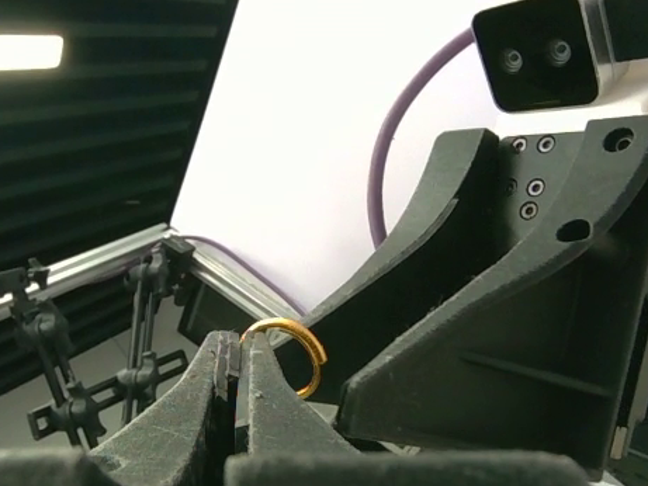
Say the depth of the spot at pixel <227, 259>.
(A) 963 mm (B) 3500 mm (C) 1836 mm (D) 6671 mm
A
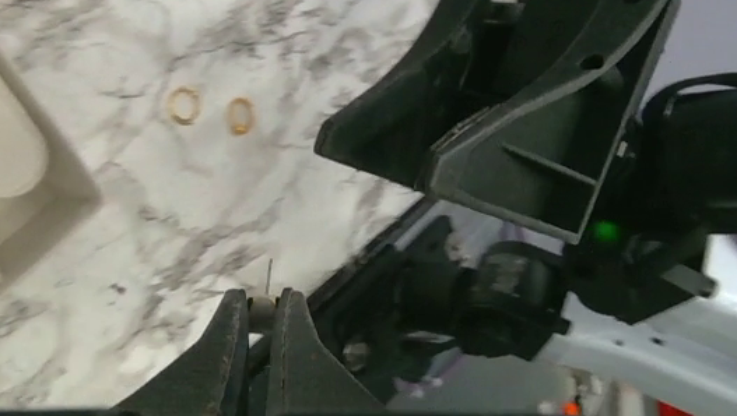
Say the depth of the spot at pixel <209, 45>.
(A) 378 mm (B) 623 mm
A
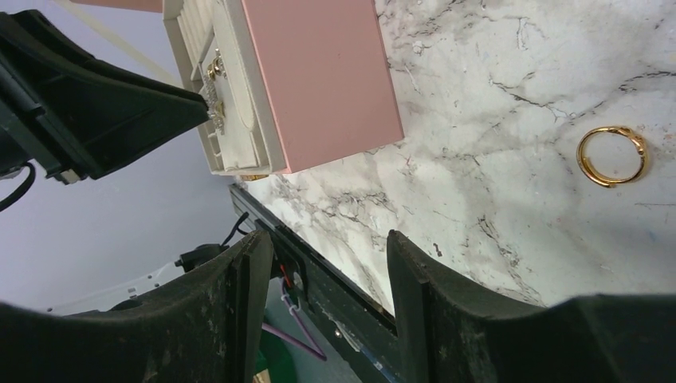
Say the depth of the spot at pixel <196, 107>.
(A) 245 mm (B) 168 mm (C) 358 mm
A
